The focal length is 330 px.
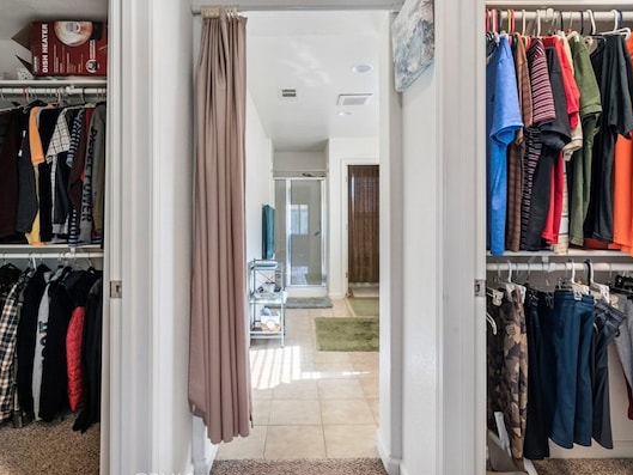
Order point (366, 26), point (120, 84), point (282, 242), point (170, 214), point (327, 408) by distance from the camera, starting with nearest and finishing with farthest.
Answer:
point (120, 84) < point (170, 214) < point (366, 26) < point (327, 408) < point (282, 242)

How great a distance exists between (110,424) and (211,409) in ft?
1.48

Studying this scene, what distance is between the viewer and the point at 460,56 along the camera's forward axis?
1007 millimetres

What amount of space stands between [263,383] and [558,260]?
6.42 feet

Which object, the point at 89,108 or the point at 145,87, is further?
the point at 89,108

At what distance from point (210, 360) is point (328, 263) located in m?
3.97

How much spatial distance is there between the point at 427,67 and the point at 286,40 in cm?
140

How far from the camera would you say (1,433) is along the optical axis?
4.11 feet

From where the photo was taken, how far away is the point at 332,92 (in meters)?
3.24

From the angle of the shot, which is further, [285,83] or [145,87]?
[285,83]

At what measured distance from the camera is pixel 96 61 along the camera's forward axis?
152cm

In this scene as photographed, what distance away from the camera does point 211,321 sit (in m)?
1.36

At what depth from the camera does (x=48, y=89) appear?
58.6 inches

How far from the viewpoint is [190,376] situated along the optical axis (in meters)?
1.37

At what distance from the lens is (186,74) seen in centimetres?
135

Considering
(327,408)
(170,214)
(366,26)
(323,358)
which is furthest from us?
(323,358)

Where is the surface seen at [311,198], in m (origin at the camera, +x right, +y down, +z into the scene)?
(-0.10, -0.68, 5.71)

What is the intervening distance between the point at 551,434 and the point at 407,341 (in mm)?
566

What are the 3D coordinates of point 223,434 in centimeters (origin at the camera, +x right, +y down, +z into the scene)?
(-39, 82, 138)

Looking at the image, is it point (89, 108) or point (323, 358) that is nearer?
point (89, 108)

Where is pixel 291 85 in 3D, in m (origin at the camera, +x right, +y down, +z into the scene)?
(-0.24, -1.38, 3.02)

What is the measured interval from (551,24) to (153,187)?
1647 mm

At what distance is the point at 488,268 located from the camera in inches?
50.8
